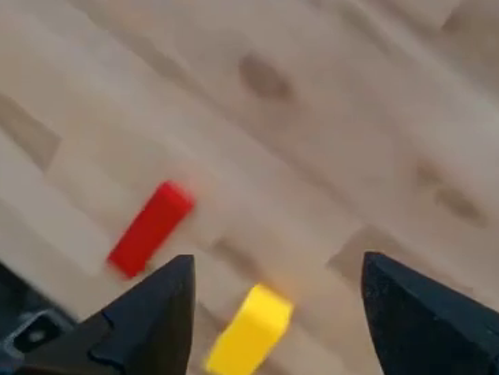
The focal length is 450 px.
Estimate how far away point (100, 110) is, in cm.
28.4
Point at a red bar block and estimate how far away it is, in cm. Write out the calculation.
Pixel: (170, 205)
Edge pixels: (137, 218), (164, 240)
Apparent span = √((164 − 137)² + (240 − 218)²) = 35 px
Actual span ≈ 2.3 cm
Distance from the camera = focal length × actual span / apparent span = 450 × 2.3 / 35 = 29.6 cm
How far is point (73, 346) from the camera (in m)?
0.06
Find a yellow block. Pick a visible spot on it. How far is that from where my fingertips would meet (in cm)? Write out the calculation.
Where the fingertips would meet: pixel (283, 272), depth ≈ 10.9 cm
Yellow block: pixel (252, 335), depth ≈ 28.0 cm
Forward = object depth − fingertip depth = 28.0 − 10.9 = 17.1 cm
Right of the fingertips ≈ -0.3 cm
Down from the fingertips ≈ 6.9 cm
Distance = √(forward² + right² + down²) = √(17.1² + (-0.3)² + 6.9²) = 18.4 cm
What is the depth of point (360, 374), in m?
0.30
